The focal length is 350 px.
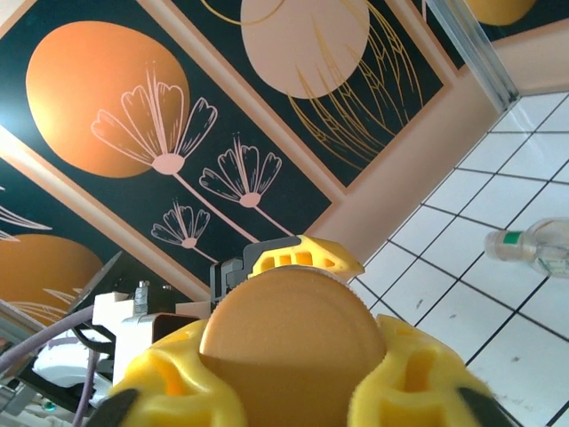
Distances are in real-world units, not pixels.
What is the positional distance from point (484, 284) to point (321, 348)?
0.496 meters

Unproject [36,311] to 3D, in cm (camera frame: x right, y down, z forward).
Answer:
(-47.6, 18.2, 66.9)

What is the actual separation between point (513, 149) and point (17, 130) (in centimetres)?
86.3

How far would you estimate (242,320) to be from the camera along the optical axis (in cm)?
7.6

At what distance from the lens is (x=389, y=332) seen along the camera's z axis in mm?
81

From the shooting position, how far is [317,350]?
0.238 ft

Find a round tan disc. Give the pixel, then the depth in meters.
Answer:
(289, 320), 0.074 meters

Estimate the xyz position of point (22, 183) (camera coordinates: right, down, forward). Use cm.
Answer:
(-45.7, -5.9, 60.8)

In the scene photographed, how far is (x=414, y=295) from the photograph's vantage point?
22.09 inches

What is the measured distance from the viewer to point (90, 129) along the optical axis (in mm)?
612

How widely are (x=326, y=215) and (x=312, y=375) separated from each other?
0.696 m

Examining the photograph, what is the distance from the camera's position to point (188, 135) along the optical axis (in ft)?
2.148

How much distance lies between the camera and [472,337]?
1.451 feet

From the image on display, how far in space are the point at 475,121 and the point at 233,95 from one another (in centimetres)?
53.9

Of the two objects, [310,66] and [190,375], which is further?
[310,66]

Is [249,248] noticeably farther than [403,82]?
No

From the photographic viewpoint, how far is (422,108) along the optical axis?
2.468 ft
